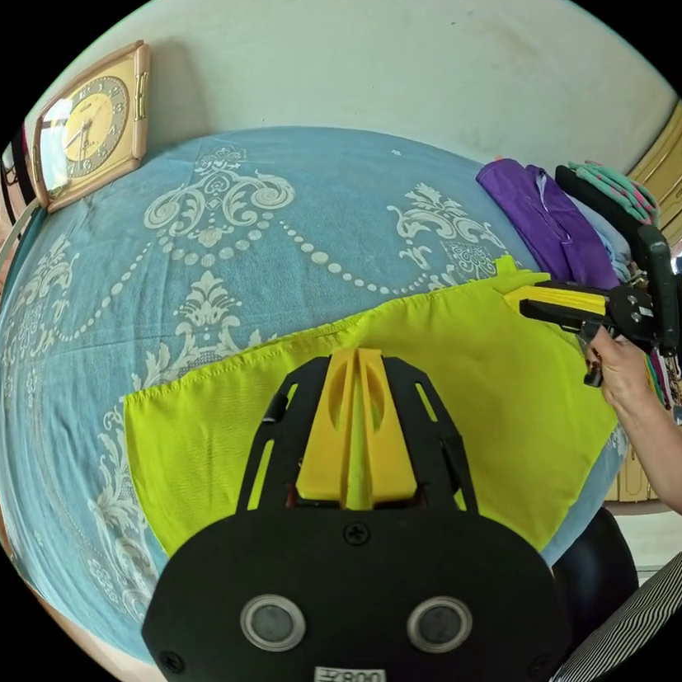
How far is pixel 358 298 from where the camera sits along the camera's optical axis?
275 millimetres

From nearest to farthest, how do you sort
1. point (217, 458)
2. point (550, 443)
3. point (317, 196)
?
1. point (217, 458)
2. point (550, 443)
3. point (317, 196)

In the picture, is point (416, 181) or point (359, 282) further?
point (416, 181)

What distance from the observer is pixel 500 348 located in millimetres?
275

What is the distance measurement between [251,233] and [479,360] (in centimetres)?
34.9

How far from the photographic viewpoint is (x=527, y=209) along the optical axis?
402mm

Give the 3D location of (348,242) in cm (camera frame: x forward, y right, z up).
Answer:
(30.9, 0.9, 13.8)

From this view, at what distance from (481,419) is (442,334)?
0.114 meters

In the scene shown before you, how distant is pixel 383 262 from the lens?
1.003 feet

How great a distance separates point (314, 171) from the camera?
369 mm

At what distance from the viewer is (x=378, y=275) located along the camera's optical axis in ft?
0.969

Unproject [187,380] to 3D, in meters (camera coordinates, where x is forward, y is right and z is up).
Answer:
(0.186, -0.144, -0.034)

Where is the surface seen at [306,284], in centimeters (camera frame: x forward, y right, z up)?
(27.1, -4.2, 6.8)

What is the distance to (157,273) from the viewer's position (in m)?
0.244

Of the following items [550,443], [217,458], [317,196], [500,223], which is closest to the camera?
[217,458]

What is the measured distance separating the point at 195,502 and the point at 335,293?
25.8cm

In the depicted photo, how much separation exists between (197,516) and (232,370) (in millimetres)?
135

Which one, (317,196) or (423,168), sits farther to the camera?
(423,168)

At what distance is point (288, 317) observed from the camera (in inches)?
9.86

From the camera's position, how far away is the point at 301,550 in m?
0.040

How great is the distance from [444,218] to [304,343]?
14.45 inches

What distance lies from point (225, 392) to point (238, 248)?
192 millimetres

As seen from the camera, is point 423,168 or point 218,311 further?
point 423,168
